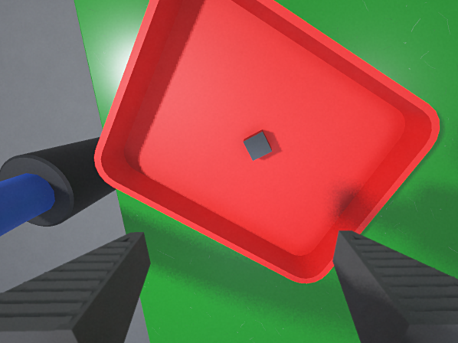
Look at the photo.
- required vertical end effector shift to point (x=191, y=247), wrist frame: Down by 6 in.
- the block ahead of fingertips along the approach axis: 7 in.
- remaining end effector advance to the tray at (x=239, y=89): 9 in.
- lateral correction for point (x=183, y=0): Left by 2 in.
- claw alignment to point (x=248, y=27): Right by 0 in, then up by 3 in.
